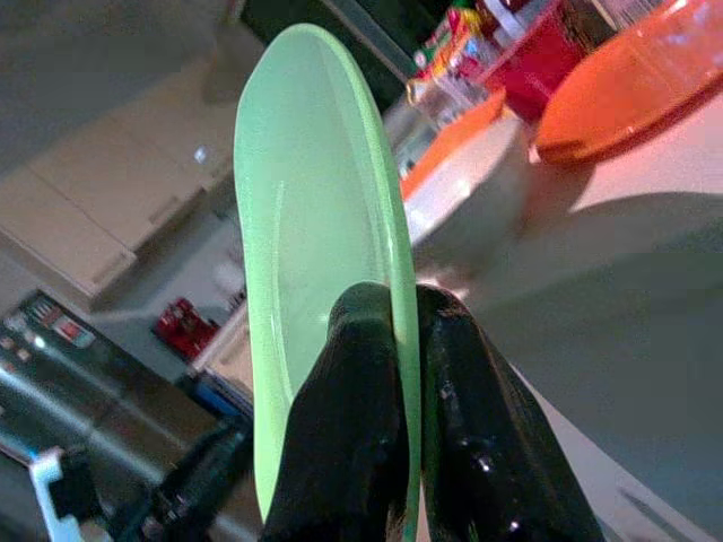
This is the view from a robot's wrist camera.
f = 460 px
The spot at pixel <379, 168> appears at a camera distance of 80 mm.
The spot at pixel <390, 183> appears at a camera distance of 79 mm.
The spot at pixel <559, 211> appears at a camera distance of 359 mm.
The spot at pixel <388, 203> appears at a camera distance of 77 mm.
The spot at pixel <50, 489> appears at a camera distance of 251 mm.
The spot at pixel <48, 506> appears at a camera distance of 247 mm.
